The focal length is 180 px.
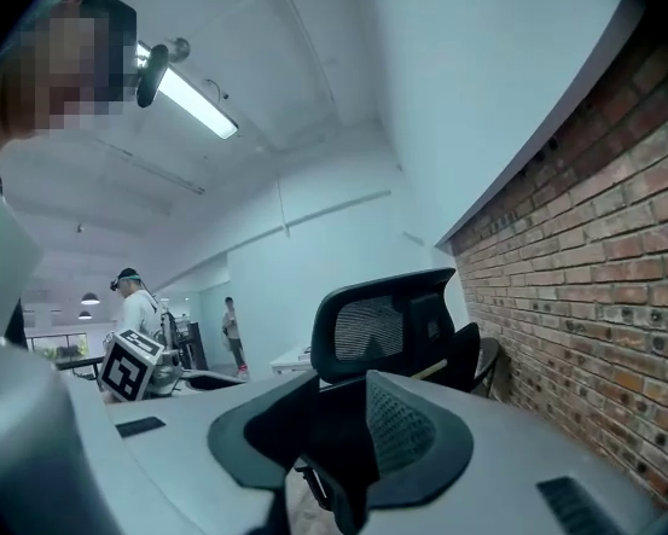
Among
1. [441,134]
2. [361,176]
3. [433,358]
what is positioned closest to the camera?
[433,358]

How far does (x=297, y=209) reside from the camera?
6.999ft

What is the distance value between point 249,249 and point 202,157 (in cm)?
163.2

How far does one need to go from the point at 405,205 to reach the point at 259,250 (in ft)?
5.965

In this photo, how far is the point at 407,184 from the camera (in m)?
1.798

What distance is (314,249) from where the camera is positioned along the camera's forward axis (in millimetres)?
2041

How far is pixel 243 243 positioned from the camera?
92.39 inches

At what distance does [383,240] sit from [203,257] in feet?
8.753

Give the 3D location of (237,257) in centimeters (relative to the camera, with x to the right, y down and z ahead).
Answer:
(-133.5, -14.6, 237.9)

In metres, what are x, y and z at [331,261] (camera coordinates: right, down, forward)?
(-0.026, -0.066, 1.965)

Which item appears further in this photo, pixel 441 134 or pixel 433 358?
pixel 441 134

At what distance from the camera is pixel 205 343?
4944 millimetres

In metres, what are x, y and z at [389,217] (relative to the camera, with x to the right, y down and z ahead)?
(0.577, -0.525, 1.839)

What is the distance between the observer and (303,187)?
2.145 meters

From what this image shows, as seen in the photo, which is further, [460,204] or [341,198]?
[341,198]

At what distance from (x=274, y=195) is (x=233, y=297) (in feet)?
4.860

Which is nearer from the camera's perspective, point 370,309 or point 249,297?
point 370,309

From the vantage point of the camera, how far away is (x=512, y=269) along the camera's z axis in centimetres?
67.5

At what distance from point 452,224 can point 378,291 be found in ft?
3.474

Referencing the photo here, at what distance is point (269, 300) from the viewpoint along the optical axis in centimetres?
214.1

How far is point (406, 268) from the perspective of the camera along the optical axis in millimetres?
1728

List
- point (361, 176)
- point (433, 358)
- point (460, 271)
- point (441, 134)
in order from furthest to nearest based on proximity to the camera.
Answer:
1. point (361, 176)
2. point (460, 271)
3. point (441, 134)
4. point (433, 358)

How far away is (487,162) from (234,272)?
2.724 meters
